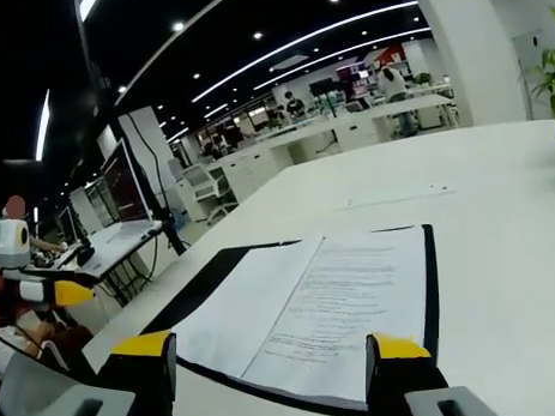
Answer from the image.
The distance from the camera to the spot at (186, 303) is 0.45 metres.
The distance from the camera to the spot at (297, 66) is 5.63 metres.
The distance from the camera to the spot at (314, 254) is 0.43 metres.
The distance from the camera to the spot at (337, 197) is 0.66 metres.
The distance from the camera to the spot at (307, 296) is 0.33 metres.
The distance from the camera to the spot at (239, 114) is 5.56 metres.
